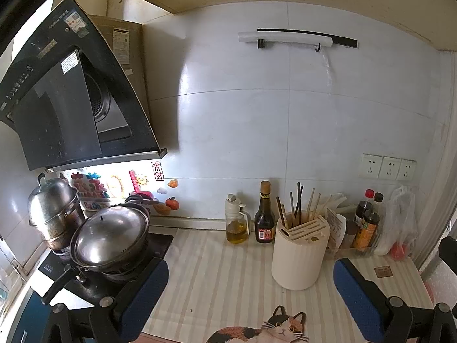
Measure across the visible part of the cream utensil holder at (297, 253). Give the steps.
True size ≈ 13.7 cm
Edge pixels: (273, 248), (324, 255)
Size in the image = √((324 - 273)² + (255 - 248)²) = 51 px
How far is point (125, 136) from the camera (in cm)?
51.1
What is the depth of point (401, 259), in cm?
58.6
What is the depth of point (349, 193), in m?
0.67
